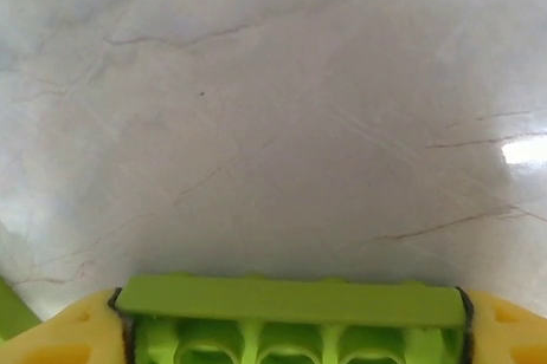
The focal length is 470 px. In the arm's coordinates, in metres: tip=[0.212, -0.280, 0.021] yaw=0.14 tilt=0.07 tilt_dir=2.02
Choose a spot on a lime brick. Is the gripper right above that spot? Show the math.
Lime brick: at (293, 362)
Spot straight below the gripper: (299, 326)
Offset right in the image ≈ -0.002 m
Offset up in the image ≈ -0.004 m
Image right, in the arm's axes = (cos(yaw), sin(yaw)) = (cos(0.14), sin(0.14)) = (0.990, 0.140)
Image up, in the arm's axes = (-sin(yaw), cos(yaw)) = (-0.140, 0.990)
Move = offset right × image right + offset up × image up = -0.002 × (0.990, 0.140) + (-0.004) × (-0.140, 0.990) = (-0.001, -0.004) m
Target = tip + move = (0.212, -0.280) + (-0.001, -0.004) = (0.211, -0.284) m
Length of the move = √((-0.001)² + (-0.004)²) = 0.004 m
Lined up (within 0.02 m)? 0.004 < 0.02, so yes
